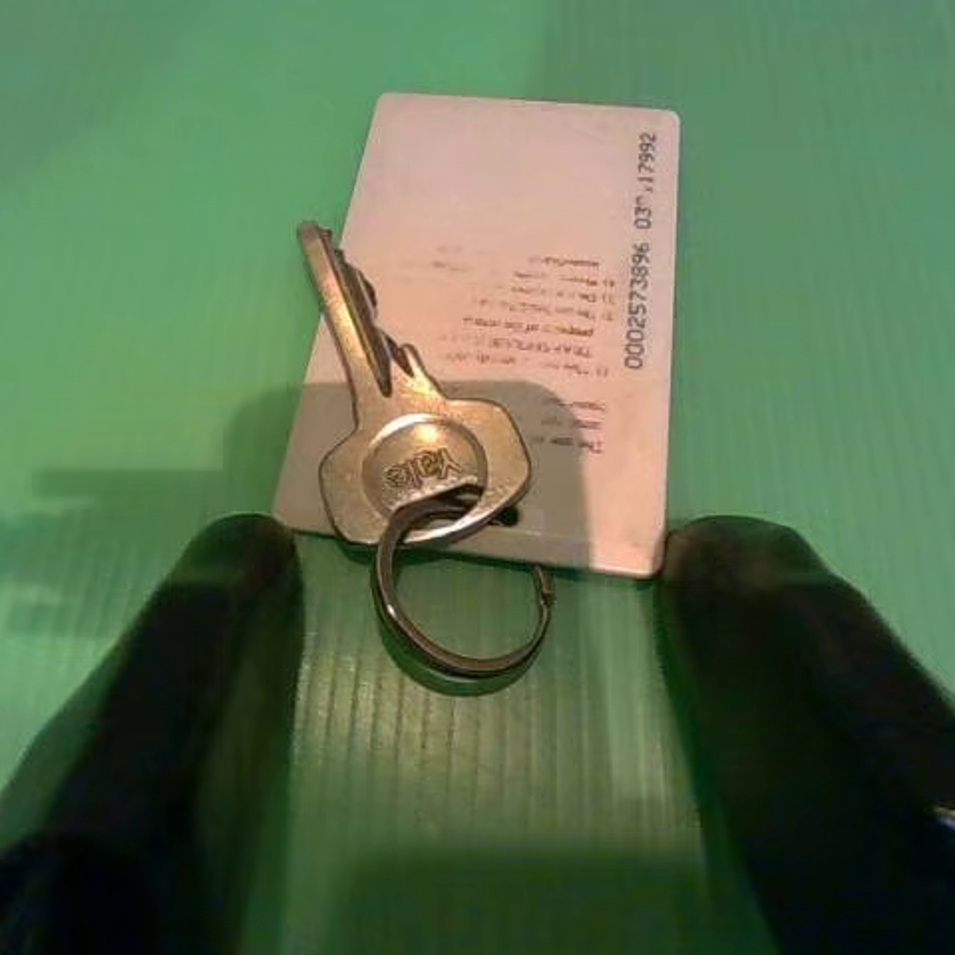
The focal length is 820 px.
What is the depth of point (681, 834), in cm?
8.6
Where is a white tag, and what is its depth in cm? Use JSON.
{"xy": [508, 229], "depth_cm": 10.4}
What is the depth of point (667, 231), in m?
0.103
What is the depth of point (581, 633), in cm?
9.7
